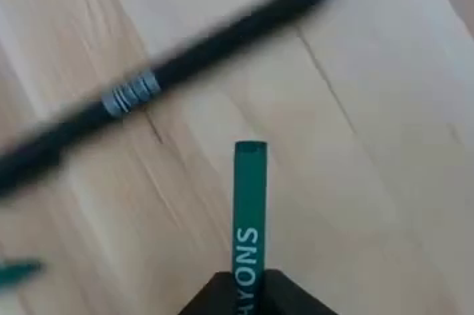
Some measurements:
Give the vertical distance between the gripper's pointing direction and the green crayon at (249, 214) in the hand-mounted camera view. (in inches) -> Up 0.9 inches
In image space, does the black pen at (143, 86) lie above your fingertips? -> Yes
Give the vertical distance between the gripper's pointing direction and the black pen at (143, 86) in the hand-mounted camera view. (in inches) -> Up 1.9 inches
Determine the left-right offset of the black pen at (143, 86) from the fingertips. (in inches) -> Left 1.2 inches
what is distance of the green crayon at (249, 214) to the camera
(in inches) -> 3.9 inches
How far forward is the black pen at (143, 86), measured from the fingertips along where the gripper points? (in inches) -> 1.7 inches
